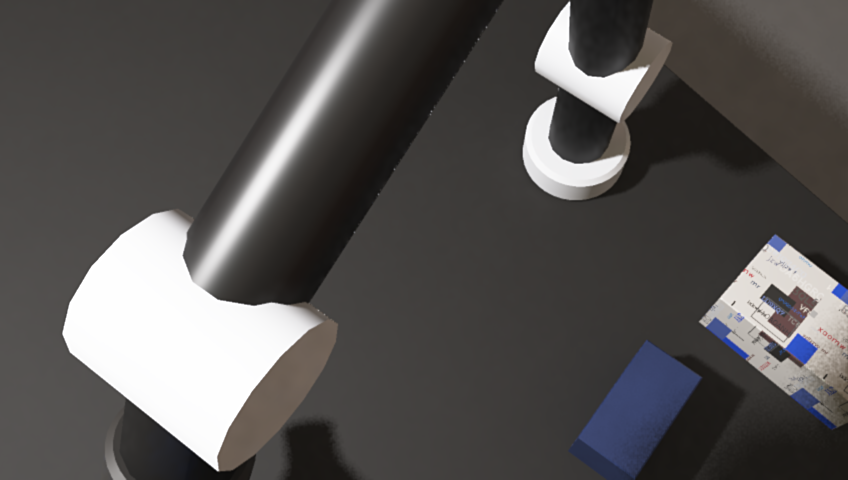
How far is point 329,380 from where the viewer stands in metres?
0.75

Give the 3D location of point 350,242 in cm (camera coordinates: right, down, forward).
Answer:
(-6.0, 0.2, 78.9)

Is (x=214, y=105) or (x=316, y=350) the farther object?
(x=214, y=105)

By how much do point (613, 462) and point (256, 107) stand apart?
42.1 centimetres

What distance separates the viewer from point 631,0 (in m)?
0.54

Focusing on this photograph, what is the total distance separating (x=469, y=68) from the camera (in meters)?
0.85

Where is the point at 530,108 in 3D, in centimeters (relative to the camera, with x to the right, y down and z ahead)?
(9.2, -11.4, 83.3)

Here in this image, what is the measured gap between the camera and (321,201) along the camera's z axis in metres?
0.32

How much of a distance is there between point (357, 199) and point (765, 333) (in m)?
0.46

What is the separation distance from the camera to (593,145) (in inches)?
29.34

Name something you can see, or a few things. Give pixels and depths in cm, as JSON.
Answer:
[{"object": "block", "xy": [635, 414], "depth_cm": 67.7}]

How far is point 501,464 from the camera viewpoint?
0.72 meters

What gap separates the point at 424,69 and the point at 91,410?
1.732 ft

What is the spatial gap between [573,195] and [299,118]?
50.1 cm

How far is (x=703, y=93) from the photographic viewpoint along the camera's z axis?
75.10 inches

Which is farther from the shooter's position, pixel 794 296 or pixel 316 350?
pixel 794 296

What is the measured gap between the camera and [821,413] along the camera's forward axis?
0.72 metres

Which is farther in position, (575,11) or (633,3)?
(575,11)
